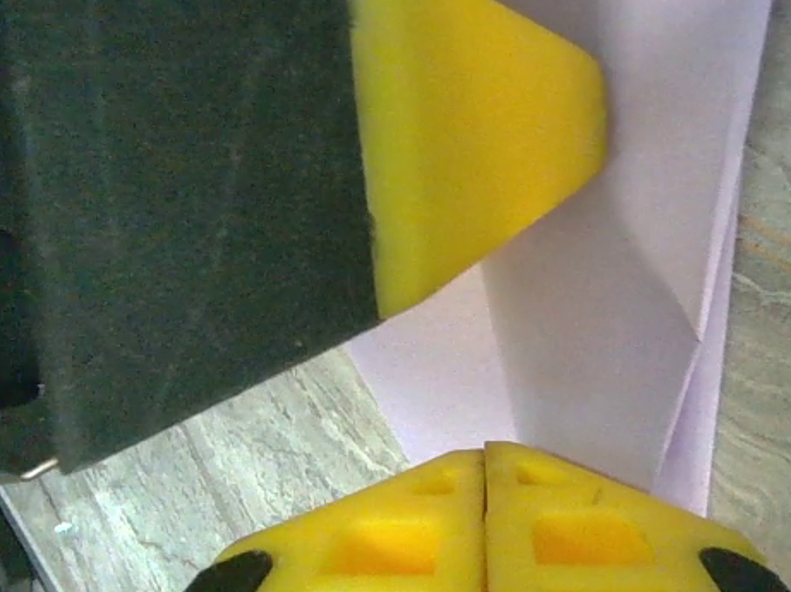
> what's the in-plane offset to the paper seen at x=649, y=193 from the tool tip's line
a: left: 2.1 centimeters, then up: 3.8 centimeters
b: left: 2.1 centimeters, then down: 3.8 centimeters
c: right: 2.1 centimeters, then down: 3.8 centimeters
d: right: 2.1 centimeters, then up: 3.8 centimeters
d
